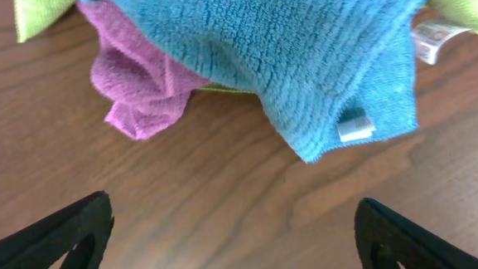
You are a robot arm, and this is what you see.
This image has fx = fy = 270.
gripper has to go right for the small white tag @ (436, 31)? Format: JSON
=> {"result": true}
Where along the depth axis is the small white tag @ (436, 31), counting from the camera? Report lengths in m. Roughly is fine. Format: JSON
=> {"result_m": 0.16}
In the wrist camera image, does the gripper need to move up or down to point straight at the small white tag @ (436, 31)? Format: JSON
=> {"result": "up"}
